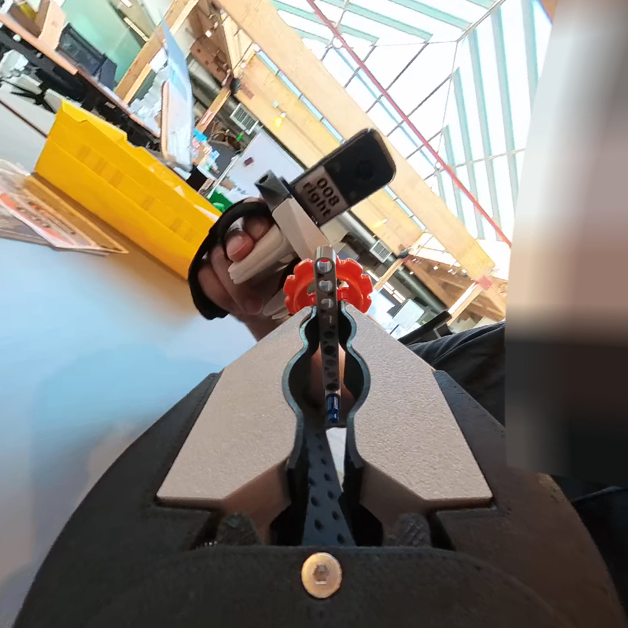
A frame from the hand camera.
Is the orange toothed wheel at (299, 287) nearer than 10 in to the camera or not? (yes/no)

Yes

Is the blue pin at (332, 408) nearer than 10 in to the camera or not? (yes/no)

Yes

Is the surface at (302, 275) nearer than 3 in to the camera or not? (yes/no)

No

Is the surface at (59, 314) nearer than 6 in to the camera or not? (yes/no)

No

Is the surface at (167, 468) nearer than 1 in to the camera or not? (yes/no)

No

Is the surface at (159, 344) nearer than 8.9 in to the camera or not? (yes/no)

No

